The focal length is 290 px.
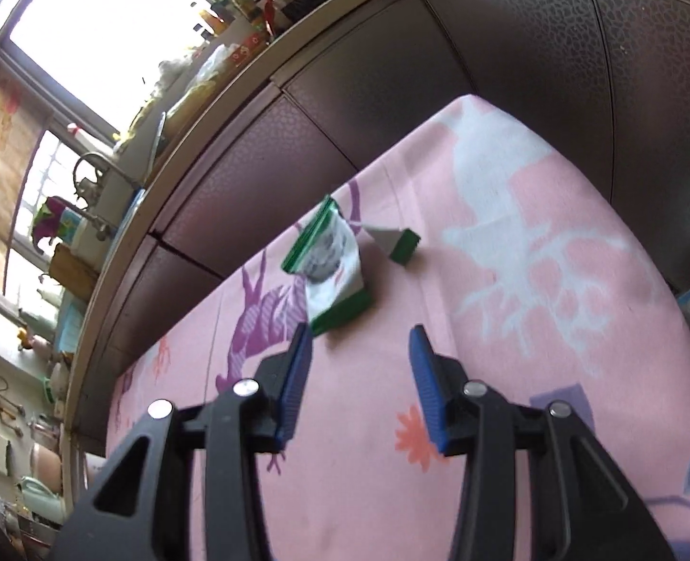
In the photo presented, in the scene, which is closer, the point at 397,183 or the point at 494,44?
the point at 397,183

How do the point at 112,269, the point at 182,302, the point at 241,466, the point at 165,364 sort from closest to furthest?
1. the point at 241,466
2. the point at 165,364
3. the point at 112,269
4. the point at 182,302

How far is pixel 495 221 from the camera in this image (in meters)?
0.138

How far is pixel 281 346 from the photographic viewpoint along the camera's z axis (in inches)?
8.35

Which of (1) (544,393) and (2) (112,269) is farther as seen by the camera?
(2) (112,269)

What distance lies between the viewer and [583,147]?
410 mm

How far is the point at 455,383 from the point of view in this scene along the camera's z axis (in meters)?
0.083

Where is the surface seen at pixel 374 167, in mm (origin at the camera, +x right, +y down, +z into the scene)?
(23, -90, 223)

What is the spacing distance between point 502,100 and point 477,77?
0.080m

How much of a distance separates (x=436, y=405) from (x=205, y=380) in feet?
0.879

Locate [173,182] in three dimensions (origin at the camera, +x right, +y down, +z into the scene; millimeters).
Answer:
(-330, -180, 471)

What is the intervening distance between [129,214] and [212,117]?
33.6 cm

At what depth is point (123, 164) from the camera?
31.10 inches

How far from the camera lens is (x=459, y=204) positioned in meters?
0.158

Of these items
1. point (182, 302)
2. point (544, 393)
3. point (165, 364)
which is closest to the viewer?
point (544, 393)

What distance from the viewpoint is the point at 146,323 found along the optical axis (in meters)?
0.621

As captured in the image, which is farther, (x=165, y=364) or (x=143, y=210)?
(x=143, y=210)

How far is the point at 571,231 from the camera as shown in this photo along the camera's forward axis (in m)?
0.107

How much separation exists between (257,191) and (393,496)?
1.851ft

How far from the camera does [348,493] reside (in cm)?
12.8

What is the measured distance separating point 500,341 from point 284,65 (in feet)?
1.806

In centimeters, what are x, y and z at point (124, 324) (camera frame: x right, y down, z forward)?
(-56.5, 12.0, 59.5)

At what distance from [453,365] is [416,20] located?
679 millimetres
